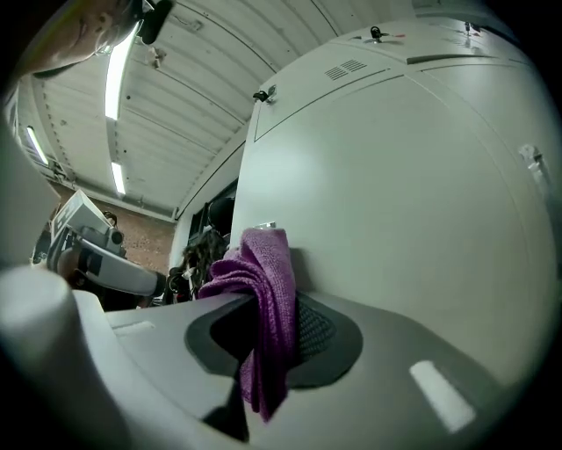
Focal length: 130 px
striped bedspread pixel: no striped bedspread visible
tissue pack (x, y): no tissue pack in view
cloth pixel: (262,299)
point (349,122)/point (181,200) farther from lens: point (181,200)
